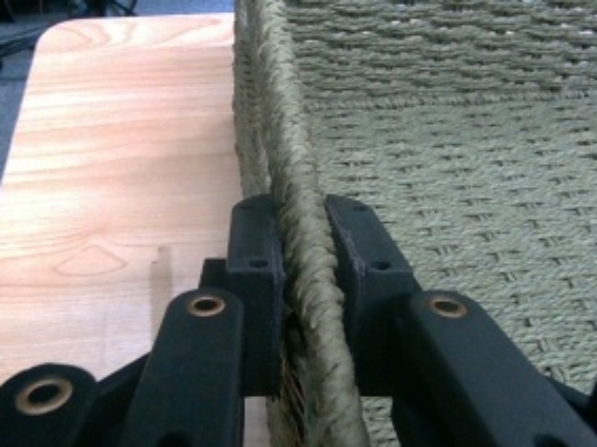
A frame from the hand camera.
Operator: From this vantage point, how far off is the spot at pixel (334, 89)?
[a] 24.4 centimeters
[b] 11.7 centimeters
Robot: [a]
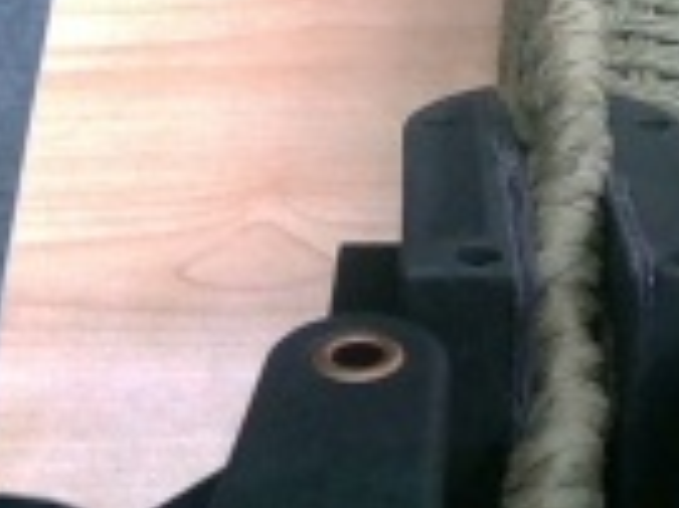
Operator: From this vantage point, how far off is the spot at pixel (676, 103)?
[a] 22.5 centimeters
[b] 41.2 centimeters
Robot: [a]
